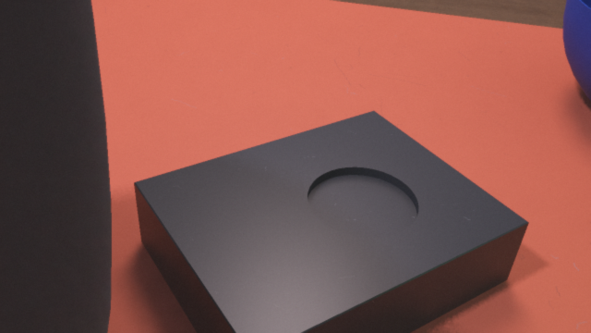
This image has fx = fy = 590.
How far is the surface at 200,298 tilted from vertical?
Around 0°.

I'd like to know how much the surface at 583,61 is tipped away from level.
Around 71°.

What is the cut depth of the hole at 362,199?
Around 0.4 centimetres.

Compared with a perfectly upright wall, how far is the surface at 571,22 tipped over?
Around 6°.

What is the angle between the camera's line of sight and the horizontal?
Around 36°.

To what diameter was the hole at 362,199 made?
Around 4.8 centimetres.

